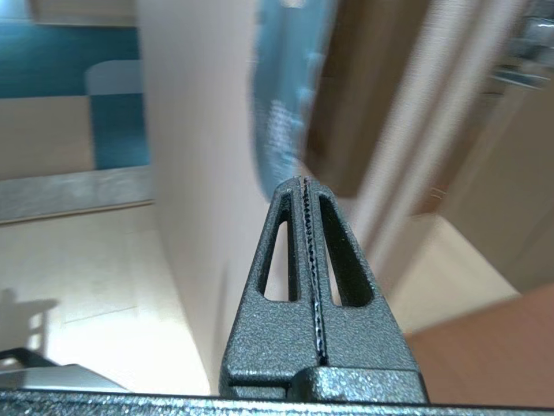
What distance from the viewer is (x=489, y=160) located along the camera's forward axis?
75.8 cm

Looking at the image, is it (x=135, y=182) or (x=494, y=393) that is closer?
(x=494, y=393)

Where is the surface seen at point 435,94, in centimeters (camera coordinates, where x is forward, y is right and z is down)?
(18.9, 8.0, -5.7)

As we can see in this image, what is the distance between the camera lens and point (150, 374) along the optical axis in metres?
0.960

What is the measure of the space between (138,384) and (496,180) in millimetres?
975

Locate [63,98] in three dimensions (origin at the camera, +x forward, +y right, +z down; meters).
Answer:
(2.091, -1.240, -0.633)

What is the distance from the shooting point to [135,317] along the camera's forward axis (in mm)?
1087

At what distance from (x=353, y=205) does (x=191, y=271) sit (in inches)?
25.70

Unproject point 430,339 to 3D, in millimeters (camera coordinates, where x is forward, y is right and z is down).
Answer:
(528, 217, 186)

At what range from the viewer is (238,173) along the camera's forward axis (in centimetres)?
42.4

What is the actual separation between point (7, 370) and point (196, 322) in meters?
0.395

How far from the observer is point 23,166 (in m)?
1.600

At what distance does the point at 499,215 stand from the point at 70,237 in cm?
133.0

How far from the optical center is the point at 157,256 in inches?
49.71

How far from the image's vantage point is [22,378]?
2.279 ft

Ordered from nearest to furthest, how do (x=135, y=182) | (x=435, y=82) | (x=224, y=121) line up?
(x=435, y=82)
(x=224, y=121)
(x=135, y=182)

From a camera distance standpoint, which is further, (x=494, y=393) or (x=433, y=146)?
(x=494, y=393)

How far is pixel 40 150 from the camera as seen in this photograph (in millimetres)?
1699

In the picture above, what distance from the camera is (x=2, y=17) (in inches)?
110.05

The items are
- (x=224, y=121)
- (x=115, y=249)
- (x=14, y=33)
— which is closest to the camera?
(x=224, y=121)

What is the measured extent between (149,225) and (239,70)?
1112mm

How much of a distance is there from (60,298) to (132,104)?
52.24 inches

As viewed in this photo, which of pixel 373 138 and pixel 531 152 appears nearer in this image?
pixel 373 138
